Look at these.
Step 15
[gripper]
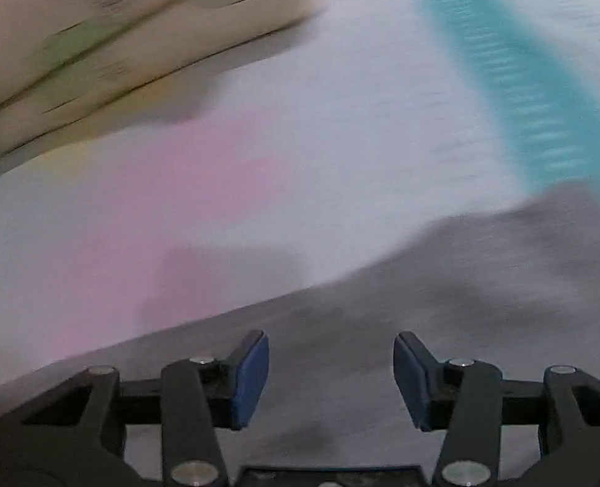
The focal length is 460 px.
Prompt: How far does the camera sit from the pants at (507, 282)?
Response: 9.4 in

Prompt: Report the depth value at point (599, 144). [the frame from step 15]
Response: 10.7 in

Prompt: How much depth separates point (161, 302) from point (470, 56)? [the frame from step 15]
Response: 2.7 in

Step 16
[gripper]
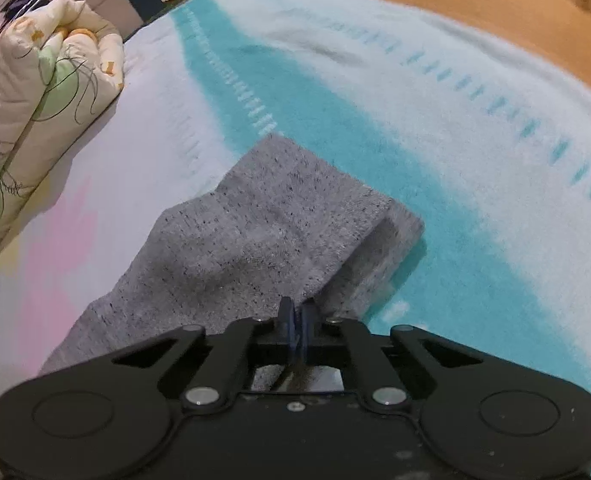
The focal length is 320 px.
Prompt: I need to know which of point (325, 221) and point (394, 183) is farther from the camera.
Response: point (394, 183)

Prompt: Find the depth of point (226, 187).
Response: 7.1 in

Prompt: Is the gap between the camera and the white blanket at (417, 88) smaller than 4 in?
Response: no

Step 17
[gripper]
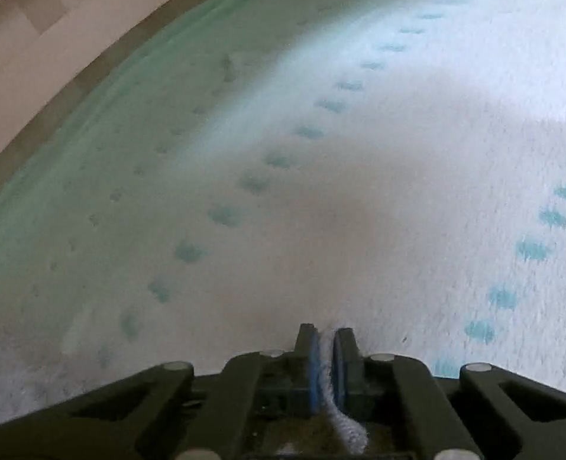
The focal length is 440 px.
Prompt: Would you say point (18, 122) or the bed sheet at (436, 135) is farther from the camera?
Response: point (18, 122)

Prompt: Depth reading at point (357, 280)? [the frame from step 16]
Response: 5.5 in

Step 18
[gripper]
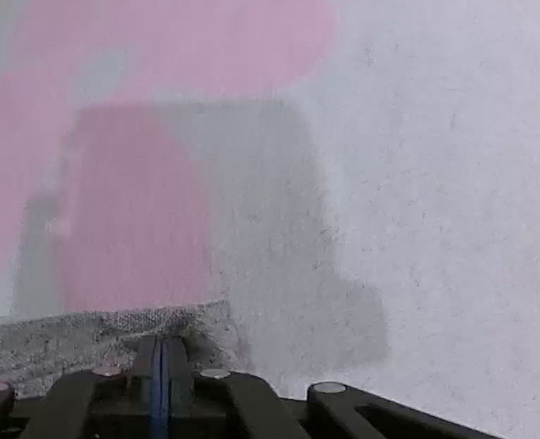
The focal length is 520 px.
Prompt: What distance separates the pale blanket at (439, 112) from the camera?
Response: 7.6 in

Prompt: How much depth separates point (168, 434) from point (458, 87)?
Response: 4.2 in

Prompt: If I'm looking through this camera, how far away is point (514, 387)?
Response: 5.4 in

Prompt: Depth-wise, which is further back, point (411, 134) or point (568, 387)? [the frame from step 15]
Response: point (411, 134)

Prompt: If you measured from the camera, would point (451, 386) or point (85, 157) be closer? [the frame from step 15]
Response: point (451, 386)

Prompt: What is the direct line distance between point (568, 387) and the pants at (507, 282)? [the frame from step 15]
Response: 7.0 in

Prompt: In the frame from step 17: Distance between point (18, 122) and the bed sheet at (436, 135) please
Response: 22.3 in

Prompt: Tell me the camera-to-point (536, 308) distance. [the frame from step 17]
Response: 4.4 in

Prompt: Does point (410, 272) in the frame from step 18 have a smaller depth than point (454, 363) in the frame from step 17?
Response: no

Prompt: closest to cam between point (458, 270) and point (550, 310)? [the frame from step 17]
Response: point (550, 310)

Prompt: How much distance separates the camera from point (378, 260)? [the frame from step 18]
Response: 6.6 in

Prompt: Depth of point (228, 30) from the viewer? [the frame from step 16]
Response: 14.6 in

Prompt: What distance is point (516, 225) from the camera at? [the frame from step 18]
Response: 6.4 in

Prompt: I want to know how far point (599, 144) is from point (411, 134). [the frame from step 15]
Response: 5.5 in

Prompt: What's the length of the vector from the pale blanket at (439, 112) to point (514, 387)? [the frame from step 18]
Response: 4.1 in

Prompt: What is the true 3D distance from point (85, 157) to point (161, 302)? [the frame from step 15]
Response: 10.9 in

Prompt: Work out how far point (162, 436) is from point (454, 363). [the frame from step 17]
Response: 3.3 in

